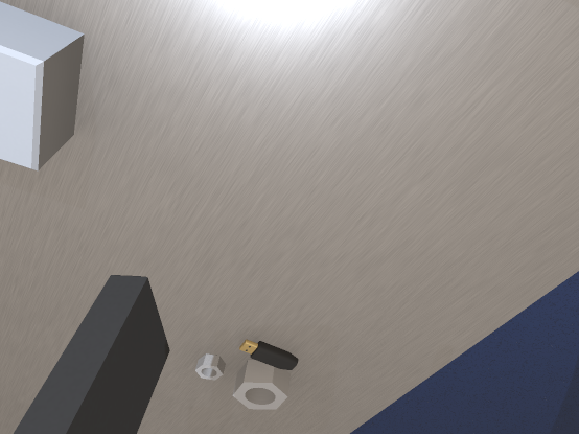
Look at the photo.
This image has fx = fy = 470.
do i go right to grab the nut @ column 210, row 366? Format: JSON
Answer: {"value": false}
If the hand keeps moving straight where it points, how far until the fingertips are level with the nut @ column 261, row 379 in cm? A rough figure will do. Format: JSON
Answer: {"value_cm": 8}
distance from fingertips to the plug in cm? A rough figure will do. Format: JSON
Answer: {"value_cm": 16}
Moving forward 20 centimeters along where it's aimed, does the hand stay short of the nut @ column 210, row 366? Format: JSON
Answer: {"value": false}
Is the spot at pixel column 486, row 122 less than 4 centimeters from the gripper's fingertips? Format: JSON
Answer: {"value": false}
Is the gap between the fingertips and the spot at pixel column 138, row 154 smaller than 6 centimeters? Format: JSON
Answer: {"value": false}
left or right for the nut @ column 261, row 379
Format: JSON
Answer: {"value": "left"}
